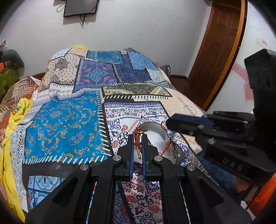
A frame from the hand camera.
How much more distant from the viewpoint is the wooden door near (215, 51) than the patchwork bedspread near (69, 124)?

41.7 inches

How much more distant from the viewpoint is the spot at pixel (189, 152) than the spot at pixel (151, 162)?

4.9 inches

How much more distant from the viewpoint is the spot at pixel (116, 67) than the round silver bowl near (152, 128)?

15.1 inches

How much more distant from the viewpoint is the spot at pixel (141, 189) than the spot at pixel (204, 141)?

2.0 inches

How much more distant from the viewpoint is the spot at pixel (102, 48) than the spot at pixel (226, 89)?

12.8 inches

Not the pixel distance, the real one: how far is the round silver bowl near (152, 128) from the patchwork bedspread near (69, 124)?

7.2 inches

